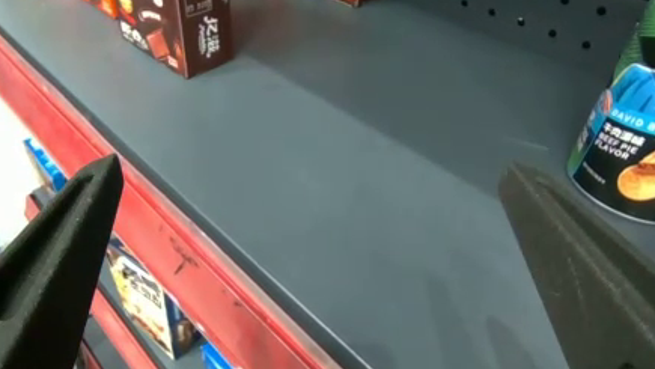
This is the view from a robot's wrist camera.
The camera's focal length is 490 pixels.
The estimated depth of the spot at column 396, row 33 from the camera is 42.8 centimetres.
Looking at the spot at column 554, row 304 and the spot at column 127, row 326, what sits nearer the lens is the spot at column 554, row 304.
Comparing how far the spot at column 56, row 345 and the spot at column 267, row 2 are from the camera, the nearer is the spot at column 56, row 345.
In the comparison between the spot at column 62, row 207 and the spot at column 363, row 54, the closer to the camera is the spot at column 62, row 207.
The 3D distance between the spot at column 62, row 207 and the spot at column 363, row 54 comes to 33.1 centimetres.
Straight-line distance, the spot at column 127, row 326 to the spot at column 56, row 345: 62.4 centimetres.
